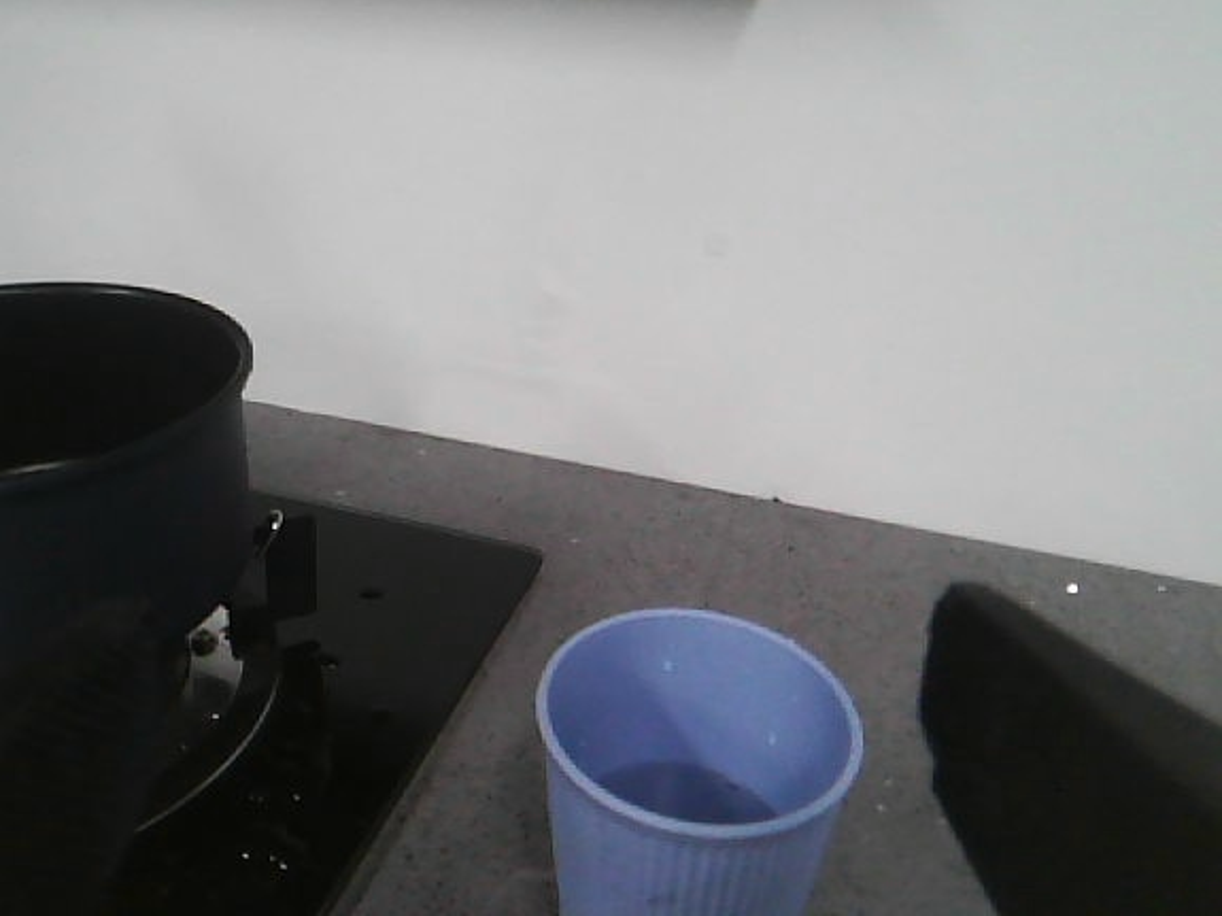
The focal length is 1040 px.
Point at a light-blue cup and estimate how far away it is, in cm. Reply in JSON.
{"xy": [704, 744], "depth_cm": 31.6}
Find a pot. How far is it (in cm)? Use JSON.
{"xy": [58, 468], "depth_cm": 29.0}
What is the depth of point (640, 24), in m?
0.50
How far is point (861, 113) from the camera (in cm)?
48.8
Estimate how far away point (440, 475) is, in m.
0.59
